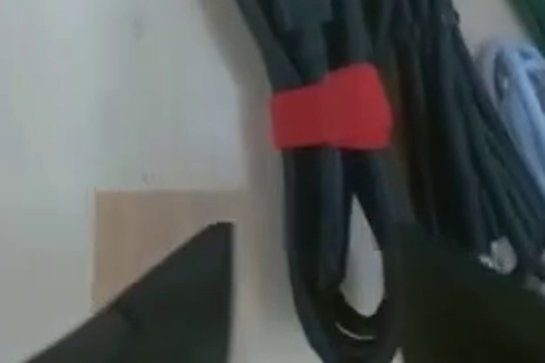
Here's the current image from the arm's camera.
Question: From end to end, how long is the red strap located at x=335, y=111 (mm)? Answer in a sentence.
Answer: The longest side of the red strap located at x=335, y=111 is approximately 28 millimeters.

